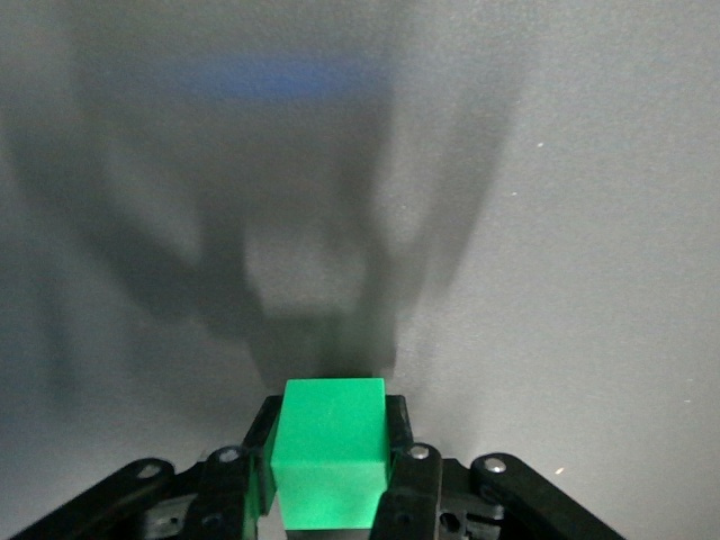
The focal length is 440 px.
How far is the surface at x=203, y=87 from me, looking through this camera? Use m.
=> 0.115
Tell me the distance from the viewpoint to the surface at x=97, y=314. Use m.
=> 0.149
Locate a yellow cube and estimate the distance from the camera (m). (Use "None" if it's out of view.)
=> None
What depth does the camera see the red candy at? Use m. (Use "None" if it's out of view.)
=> None
